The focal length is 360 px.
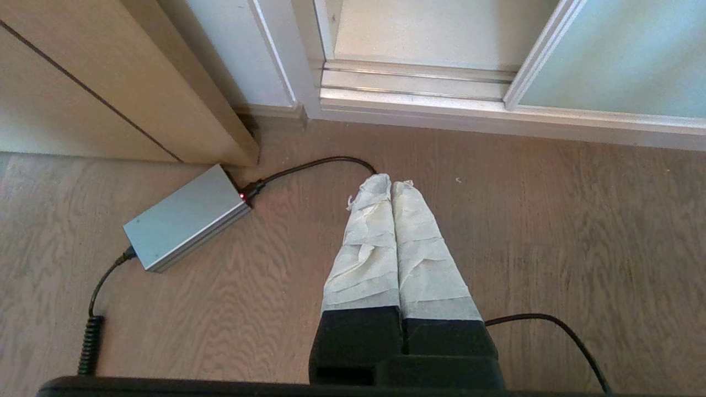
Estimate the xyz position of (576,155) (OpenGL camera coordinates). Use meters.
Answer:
(0.451, 0.093, -0.726)

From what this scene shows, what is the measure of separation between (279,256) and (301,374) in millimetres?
211

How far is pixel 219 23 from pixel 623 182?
0.77 m

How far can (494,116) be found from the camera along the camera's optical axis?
69.5 centimetres

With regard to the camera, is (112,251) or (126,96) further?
(112,251)

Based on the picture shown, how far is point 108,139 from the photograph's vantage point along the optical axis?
650 mm

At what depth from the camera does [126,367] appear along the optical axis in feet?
2.11

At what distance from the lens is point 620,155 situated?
2.369ft

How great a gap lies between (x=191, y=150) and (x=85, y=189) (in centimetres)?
28.0

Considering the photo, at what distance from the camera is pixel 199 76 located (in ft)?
1.55

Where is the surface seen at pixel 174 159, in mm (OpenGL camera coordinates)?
(-348, 84, -712)

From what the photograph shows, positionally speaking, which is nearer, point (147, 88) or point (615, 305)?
point (147, 88)

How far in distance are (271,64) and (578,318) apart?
67.9cm

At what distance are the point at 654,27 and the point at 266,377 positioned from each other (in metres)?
0.78

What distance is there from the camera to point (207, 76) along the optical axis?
1.619 ft

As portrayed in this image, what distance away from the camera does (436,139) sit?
74.9cm

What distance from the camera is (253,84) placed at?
639 mm

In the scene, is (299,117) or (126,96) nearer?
(126,96)

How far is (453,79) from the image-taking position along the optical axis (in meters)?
0.71

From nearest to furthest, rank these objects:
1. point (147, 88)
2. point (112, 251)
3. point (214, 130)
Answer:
point (147, 88)
point (214, 130)
point (112, 251)

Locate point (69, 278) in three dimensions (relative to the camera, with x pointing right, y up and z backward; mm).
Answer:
(-541, -146, -693)

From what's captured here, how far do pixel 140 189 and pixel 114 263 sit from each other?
0.16 metres

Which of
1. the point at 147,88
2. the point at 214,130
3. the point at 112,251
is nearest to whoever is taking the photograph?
the point at 147,88
